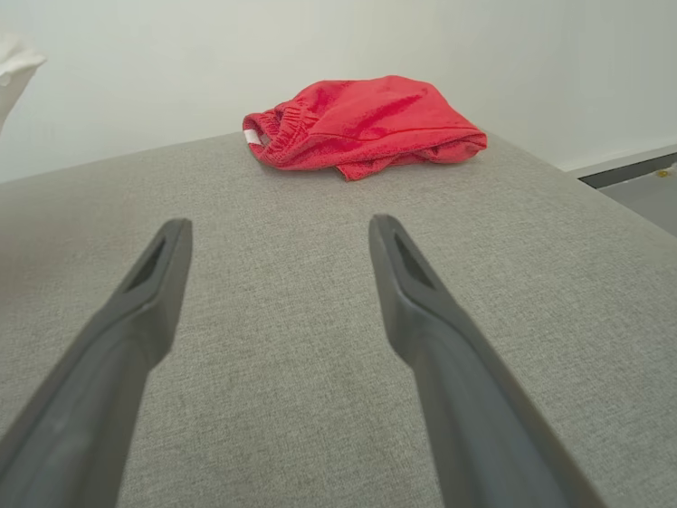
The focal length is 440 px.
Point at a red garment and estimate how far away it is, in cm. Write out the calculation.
Position in the image: (357, 127)
Opposite edges: (247, 138), (466, 119)
Span in pixels = sqrt((466 - 247)**2 + (138 - 119)**2) = 220 px
True span ~ 19.9 cm
Depth = focal length * true span / span in pixels = 440 * 19.9 / 220 = 39.8 cm
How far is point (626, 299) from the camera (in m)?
0.240
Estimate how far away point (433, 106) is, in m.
0.389
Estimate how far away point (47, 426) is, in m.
0.060
